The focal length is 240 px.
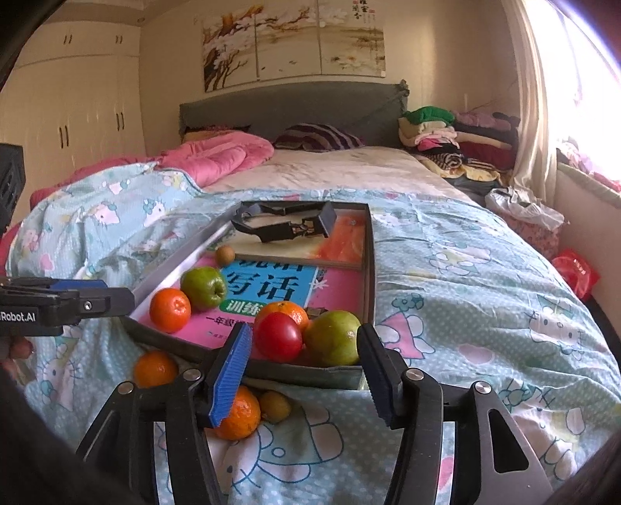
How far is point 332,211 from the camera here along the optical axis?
35.4cm

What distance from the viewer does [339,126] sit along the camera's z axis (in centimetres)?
174.8

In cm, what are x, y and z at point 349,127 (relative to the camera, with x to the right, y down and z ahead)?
(35.4, -115.7, 173.9)

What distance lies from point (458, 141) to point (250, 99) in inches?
69.71

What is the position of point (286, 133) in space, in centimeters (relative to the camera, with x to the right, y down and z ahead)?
(-14.6, -96.6, 155.6)

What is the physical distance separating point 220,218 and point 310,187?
32.2cm

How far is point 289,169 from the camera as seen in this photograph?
0.882m

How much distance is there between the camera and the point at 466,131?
48.10 inches

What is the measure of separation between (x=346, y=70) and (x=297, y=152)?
1.177 m

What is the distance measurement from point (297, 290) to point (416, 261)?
0.148 m

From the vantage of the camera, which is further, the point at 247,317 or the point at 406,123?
the point at 406,123

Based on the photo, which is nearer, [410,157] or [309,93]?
[410,157]

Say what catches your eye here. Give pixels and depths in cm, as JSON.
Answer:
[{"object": "small kiwi", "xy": [275, 406], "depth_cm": 13.5}, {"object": "grey tray", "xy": [170, 268], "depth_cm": 25.6}, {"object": "pink quilt", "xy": [217, 159], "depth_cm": 80.4}, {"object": "green pear", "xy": [333, 337], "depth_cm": 13.6}, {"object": "green fruit", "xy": [203, 288], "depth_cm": 20.2}, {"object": "red tomato", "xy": [277, 336], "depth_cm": 13.1}]

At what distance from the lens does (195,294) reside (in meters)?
0.201

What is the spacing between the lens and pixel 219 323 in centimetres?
20.3

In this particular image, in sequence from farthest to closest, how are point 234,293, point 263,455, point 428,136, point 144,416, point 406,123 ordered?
point 406,123 → point 428,136 → point 234,293 → point 263,455 → point 144,416

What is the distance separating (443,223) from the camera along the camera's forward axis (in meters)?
0.379

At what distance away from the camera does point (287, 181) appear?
67.0 cm
